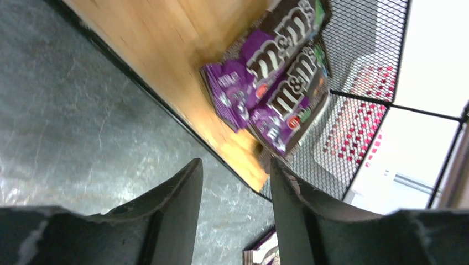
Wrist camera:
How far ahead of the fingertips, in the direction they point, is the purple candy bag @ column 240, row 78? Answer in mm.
It's 42 millimeters.

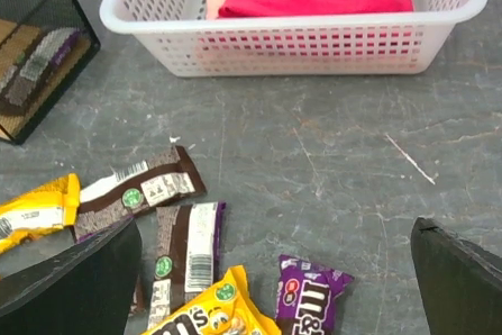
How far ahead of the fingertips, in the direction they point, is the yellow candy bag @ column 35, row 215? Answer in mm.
It's 157 millimeters.

